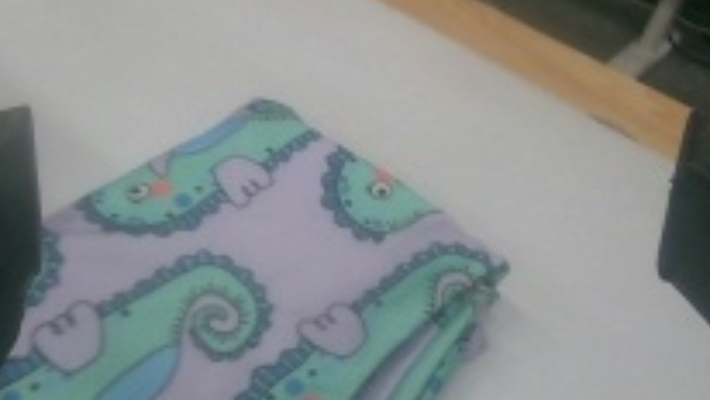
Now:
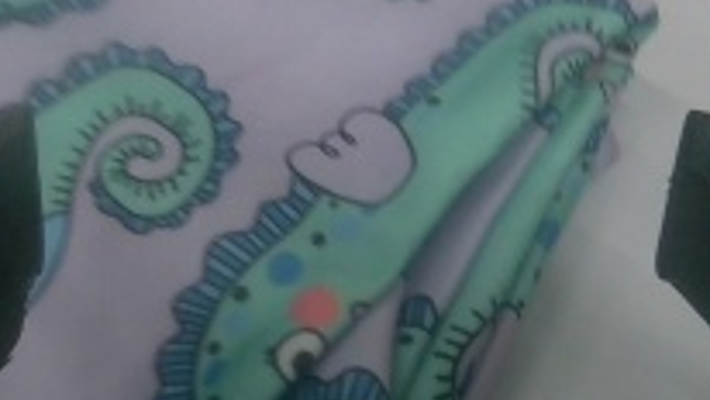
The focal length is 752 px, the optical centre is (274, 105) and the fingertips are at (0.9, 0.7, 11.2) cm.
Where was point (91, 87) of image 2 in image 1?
[189, 275]
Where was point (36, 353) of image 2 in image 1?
out of view
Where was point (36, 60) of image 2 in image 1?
[160, 256]
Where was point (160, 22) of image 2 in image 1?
[229, 241]
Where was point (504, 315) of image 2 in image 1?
out of view
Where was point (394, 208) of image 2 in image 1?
[354, 359]
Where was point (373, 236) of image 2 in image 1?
[342, 373]
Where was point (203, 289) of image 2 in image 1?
[250, 394]
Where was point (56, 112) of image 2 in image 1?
[169, 287]
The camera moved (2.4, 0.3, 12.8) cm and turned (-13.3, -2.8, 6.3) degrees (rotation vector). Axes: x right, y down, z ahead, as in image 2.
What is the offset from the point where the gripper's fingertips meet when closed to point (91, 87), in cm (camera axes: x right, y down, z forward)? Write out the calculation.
Match in image 1: (189, 275)
Lens distortion: small
Corrected for the turn = (189, 275) rotated by (13.3, 2.8, -6.3) degrees = (237, 104)
Disparity in x = 237 - 91 = 146 px
Pixels from centre = 237 - 274 = -37 px
Depth = (focal length * move right - pixels from centre * move ahead) / disparity = (752 * 2.4 - (-37) * 12.8) / 146 = (1804.8 - (-473.6)) / 146 = 2278.4 / 146 = 15.6 cm
Right of the camera = (x - centre x) * depth / focal length = (91 - 274) * 15.6 / 752 = -3.8 cm
Down from the camera = (y - centre y) * depth / focal length = (87 - 105) * 15.6 / 752 = -0.4 cm
From the fingertips = (right, down, depth) - fingertips = (-3.8, -0.4, 15.6) - (0.9, 0.7, 11.2) = (-4.7, -1.1, 4.4) cm
Would closing now pinch that exact spot? no
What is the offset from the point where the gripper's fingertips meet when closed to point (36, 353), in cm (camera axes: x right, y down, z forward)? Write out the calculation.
Match in image 1: out of view, so can't triangulate
Depth by eye ≈ 12.2 cm
Right of the camera = (x - centre x) * depth / focal length = (36 - 274) * 12.2 / 752 = -3.9 cm
Down from the camera = (y - centre y) * depth / focal length = (353 - 105) * 12.2 / 752 = 4.0 cm
From the fingertips = (right, down, depth) - fingertips = (-3.9, 4.0, 12.2) - (0.9, 0.7, 11.2) = (-4.8, 3.3, 1.0) cm
Would closing now pinch that exact spot? no
